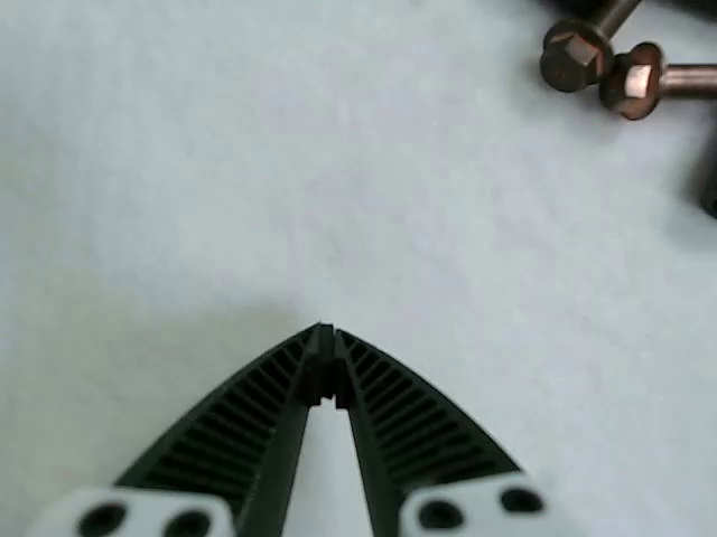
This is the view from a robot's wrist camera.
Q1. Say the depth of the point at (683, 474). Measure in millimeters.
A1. 132 millimetres

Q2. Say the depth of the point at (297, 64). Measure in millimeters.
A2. 152 millimetres

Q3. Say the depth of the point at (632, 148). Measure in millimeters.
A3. 145 millimetres

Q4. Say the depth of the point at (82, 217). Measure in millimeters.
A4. 147 millimetres

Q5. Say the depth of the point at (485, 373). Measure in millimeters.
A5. 138 millimetres

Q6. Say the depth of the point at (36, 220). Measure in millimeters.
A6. 147 millimetres

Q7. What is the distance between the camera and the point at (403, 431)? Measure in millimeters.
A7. 93 millimetres

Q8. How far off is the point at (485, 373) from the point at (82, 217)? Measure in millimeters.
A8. 123 millimetres

